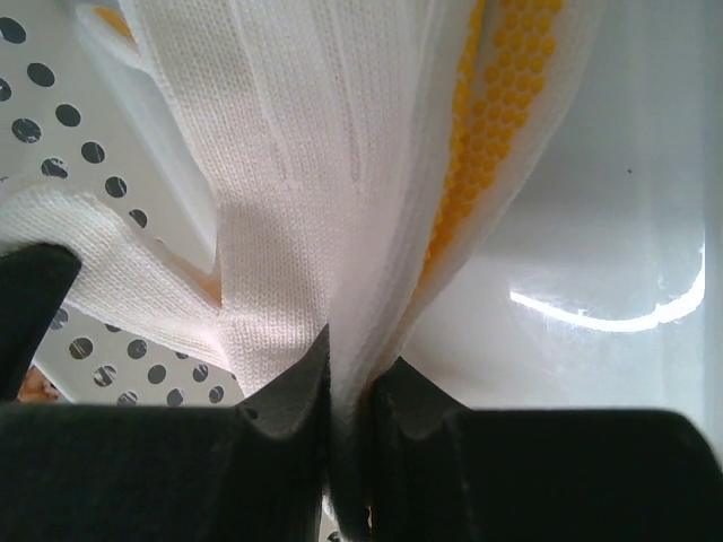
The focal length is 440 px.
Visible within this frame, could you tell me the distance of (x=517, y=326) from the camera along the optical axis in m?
0.146

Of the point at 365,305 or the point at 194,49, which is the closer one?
the point at 365,305

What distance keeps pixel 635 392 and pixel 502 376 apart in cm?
4.2

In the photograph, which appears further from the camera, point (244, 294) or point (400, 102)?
point (244, 294)

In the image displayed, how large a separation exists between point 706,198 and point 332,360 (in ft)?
0.298

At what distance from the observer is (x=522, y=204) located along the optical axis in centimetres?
12.1

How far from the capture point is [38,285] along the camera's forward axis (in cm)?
12.3

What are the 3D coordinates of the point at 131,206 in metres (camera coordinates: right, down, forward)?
(-0.094, -0.028, 0.179)

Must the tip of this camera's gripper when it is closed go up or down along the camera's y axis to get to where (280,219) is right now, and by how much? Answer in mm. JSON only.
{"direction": "up", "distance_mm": 37}

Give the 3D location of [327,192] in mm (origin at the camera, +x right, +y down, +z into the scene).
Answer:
(-10, -25, 132)

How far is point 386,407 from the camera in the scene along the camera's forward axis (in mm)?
78

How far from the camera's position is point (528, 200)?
0.391 ft

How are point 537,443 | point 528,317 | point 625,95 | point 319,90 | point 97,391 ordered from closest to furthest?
1. point 537,443
2. point 625,95
3. point 319,90
4. point 528,317
5. point 97,391

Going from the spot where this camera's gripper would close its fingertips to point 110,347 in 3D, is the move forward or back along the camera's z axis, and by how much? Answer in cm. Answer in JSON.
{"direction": "forward", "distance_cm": 2.5}

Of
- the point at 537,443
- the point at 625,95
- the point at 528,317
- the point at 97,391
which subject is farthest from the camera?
the point at 97,391

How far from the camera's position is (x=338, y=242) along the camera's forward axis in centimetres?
13.7

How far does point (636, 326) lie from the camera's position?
12.5 cm

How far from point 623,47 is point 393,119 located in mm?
51

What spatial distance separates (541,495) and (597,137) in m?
0.095

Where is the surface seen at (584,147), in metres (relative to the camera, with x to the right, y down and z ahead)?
(0.052, -0.030, 0.104)

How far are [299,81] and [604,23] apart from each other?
0.235 ft

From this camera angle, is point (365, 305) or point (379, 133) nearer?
point (365, 305)

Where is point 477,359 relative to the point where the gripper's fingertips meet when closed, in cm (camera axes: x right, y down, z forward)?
(4.5, 1.1, 1.4)

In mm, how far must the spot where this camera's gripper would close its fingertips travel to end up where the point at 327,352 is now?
39

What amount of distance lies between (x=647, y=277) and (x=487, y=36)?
7.4 centimetres

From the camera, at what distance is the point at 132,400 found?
0.184m

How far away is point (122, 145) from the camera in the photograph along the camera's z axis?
0.174 m
